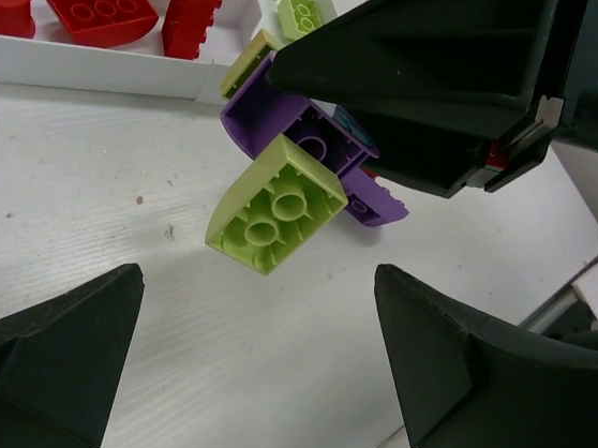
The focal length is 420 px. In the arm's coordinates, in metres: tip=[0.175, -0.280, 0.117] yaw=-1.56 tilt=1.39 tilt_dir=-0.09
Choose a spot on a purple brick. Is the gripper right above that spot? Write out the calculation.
Purple brick: pixel (371, 206)
Going straight down, the gripper lands at: (178, 338)
Offset right in the image ≈ 0.129 m
Offset up in the image ≈ 0.106 m
Image right, in the arm's axes = (cos(yaw), sin(yaw)) = (cos(-1.56), sin(-1.56)) = (0.011, -1.000)
Image up, in the arm's axes = (-sin(yaw), cos(yaw)) = (1.000, 0.011)
Move = offset right × image right + offset up × image up = 0.129 × (0.011, -1.000) + 0.106 × (1.000, 0.011) = (0.107, -0.128) m
Target = tip + move = (0.175, -0.280) + (0.107, -0.128) = (0.282, -0.408) m
Distance to move = √(0.107² + (-0.128)²) = 0.167 m
Lined up (within 0.02 m)? 0.167 ≥ 0.02, so no
